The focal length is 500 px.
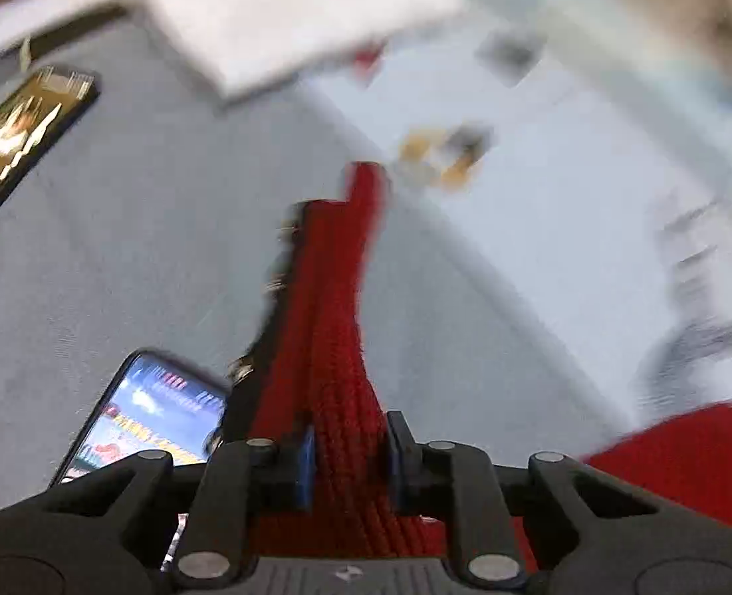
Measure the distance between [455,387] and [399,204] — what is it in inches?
5.00

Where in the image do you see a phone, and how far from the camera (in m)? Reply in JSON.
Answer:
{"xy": [11, 147], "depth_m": 0.295}

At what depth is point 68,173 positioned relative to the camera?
0.989 feet

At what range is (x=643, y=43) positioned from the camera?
532 millimetres

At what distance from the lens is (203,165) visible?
319mm

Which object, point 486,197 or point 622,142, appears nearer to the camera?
point 486,197

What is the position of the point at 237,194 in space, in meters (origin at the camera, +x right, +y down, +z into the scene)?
(-0.084, -0.067, 0.311)

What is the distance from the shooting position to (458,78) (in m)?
0.406

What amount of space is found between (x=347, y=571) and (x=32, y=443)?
241 millimetres

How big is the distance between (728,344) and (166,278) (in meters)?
0.412

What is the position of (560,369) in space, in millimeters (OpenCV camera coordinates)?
(119, 44, 285)

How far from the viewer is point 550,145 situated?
384mm

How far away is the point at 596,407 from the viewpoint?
277 mm

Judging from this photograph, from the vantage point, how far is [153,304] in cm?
26.6

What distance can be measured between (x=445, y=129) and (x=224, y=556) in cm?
36.0

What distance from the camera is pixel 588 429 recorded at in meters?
0.269

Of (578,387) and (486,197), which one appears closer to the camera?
(578,387)

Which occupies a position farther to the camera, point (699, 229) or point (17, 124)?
point (699, 229)
